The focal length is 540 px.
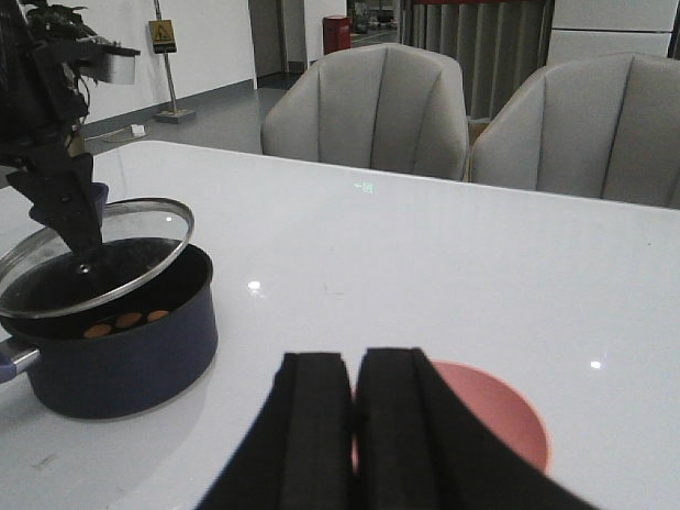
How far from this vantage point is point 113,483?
39.2 cm

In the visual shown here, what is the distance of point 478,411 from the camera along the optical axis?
0.39 m

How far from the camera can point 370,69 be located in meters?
1.24

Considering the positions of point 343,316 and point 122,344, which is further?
point 343,316

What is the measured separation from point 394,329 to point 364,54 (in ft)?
2.89

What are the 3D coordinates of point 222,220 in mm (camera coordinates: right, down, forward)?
(-173, -51, 796)

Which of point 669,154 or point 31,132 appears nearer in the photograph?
point 31,132

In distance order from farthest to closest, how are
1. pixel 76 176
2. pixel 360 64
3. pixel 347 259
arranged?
pixel 360 64, pixel 347 259, pixel 76 176

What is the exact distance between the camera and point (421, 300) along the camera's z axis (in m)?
0.59

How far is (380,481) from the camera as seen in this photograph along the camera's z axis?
0.08 metres

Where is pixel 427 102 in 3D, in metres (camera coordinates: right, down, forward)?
(0.188, -0.326, 1.155)

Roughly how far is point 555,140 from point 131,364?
0.94 meters

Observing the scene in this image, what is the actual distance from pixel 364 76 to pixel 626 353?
0.92 m

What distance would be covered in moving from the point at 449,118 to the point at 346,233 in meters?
0.49

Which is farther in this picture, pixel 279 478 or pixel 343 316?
pixel 343 316

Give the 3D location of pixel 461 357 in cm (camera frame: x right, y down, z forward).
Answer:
(11.3, 9.5, 50.5)

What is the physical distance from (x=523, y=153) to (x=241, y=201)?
1.904ft

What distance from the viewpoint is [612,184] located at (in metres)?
1.06

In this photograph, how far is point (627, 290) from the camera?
0.60 meters

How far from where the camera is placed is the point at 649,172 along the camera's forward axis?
101.1 cm

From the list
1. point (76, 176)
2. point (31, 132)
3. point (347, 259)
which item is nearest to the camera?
point (31, 132)

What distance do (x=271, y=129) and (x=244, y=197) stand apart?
1.345ft

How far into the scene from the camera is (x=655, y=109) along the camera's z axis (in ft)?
3.28
